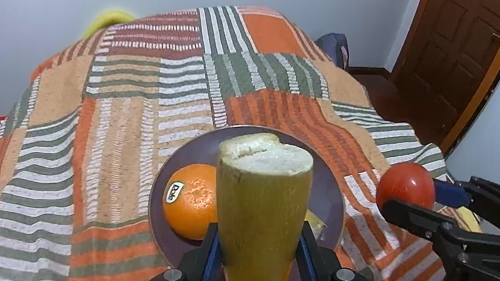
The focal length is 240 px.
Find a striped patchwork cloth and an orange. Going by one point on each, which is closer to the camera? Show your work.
Striped patchwork cloth: at (126, 76), depth ≈ 31.7 cm
Orange: at (190, 209), depth ≈ 18.6 cm
Comparison: 18.6 < 31.7
Closer to the camera: orange
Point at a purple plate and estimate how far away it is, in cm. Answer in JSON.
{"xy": [326, 199], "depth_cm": 24.3}
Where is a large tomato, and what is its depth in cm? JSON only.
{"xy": [408, 182], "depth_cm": 14.0}
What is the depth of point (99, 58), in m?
0.31
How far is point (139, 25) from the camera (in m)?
0.39
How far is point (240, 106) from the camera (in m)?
0.34
